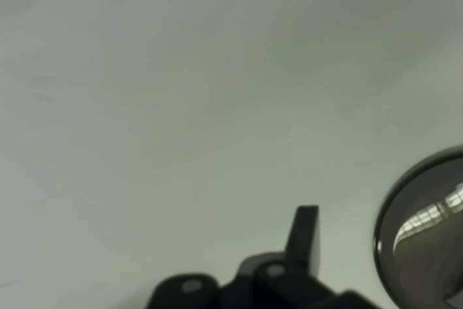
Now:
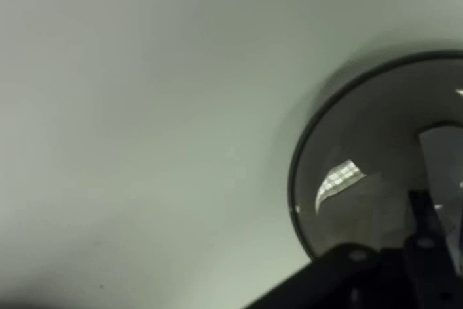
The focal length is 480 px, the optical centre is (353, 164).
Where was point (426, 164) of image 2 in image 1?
moved
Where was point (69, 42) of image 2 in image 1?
[239, 167]
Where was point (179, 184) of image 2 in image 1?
hidden
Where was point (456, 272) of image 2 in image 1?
on the gripper
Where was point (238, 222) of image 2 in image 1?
hidden
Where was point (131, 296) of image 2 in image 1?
out of view
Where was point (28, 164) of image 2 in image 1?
[190, 242]
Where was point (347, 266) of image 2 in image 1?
on the gripper
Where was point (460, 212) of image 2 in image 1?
moved
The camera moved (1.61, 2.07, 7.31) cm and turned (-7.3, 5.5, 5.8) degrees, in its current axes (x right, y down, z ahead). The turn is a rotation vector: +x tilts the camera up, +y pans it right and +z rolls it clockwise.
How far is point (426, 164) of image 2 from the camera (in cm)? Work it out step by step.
Match in image 1: it moved, so can't triangulate
Depth ≈ 17.0 cm
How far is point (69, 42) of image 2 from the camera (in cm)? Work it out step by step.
Match in image 1: (239, 167)
Lens distortion: small
With the camera's turn undone = (239, 167) rotated by (7.3, -5.5, -5.8) degrees = (186, 119)
Parallax in x = 186 - 69 = 117 px
Pixels from centre = 186 - 353 = -167 px
Depth = (focal length · move right - pixels from centre · move ahead) / parallax = (480 · 1.61 - (-167) · 7.31) / 117 = (772.8 - (-1220.77)) / 117 = 1993.57 / 117 = 17.0 cm
